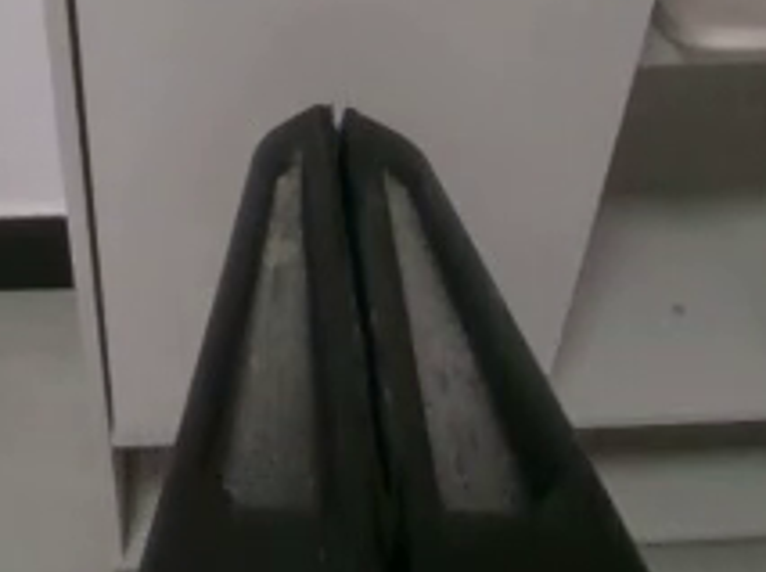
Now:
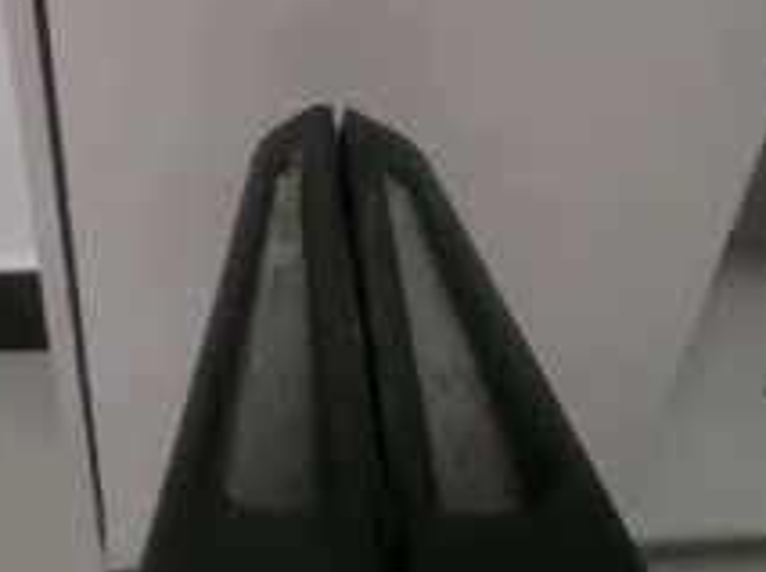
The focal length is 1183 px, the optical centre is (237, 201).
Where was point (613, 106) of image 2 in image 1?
[515, 44]
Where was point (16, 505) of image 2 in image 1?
[32, 416]
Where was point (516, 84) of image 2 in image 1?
[439, 26]
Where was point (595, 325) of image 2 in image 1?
[511, 226]
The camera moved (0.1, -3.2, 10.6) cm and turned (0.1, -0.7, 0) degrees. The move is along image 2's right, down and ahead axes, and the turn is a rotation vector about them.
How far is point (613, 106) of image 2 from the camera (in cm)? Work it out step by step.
Same point in image 1: (515, 44)
Lens distortion: small
With the camera's turn undone = (515, 44) rotated by (-0.1, 0.7, 0) degrees = (530, 46)
Disparity in x = 530 − 613 = -83 px
Pixels from centre = 530 − 237 = 293 px
Depth = (focal length × move right − pixels from centre × move ahead) ÷ disparity = (1183 × 0.1 − 293 × 10.6) ÷ (-83) = (118.3 − 3105.8) ÷ (-83) = -2987.5 ÷ (-83) = 36.0 cm
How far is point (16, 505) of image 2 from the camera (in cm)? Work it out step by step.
Same point in image 1: (32, 416)
Lens distortion: small
With the camera's turn undone = (32, 416) rotated by (-0.1, 0.7, 0) degrees = (47, 418)
Disparity in y = 418 − 505 = -87 px
Pixels from centre = 418 − 201 = 217 px
Depth = (focal length × move down − pixels from centre × move ahead) ÷ disparity = (1183 × (-3.2) − 217 × 10.6) ÷ (-87) = (-3785.6 − 2300.2) ÷ (-87) = -6085.8 ÷ (-87) = 70.0 cm
